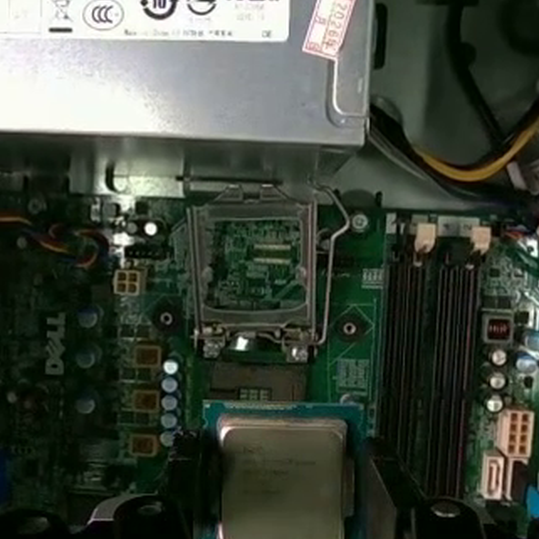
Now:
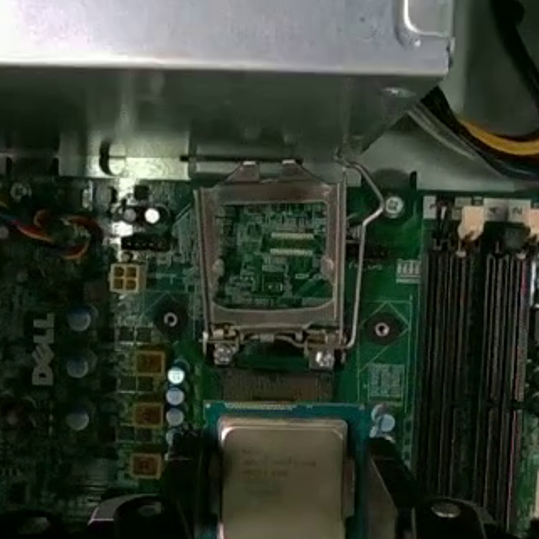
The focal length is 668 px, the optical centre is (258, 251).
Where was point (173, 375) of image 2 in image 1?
[168, 366]
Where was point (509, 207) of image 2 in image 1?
[460, 223]
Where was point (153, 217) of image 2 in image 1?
[152, 230]
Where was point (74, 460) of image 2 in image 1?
[81, 440]
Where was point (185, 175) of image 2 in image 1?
[180, 193]
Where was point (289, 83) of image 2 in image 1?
[252, 145]
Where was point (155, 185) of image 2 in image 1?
[153, 201]
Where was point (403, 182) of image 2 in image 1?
[369, 201]
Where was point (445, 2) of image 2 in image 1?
[362, 92]
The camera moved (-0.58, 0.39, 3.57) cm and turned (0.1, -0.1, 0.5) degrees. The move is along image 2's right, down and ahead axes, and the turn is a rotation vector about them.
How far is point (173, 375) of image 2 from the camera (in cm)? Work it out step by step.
Same point in image 1: (168, 366)
Lens distortion: small
Corrected for the turn = (168, 366) rotated by (-0.1, 0.1, -0.5) degrees = (170, 368)
Parallax in y = 368 - 375 = -7 px, too small to triangulate
Depth by eye ≈ 23.3 cm
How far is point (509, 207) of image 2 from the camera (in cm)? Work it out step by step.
Same point in image 1: (460, 223)
Lens distortion: small
Corrected for the turn = (460, 223) rotated by (-0.1, 0.1, -0.5) degrees = (461, 222)
Parallax in x = 461 - 509 = -48 px
Pixels from centre = 461 - 258 = 203 px
Depth = (focal length · move right - pixels from centre · move ahead) / parallax = (668 · (-0.58) - 203 · 3.57) / (-48) = (-387.44 - 724.71) / (-48) = -1112.15 / (-48) = 23.2 cm
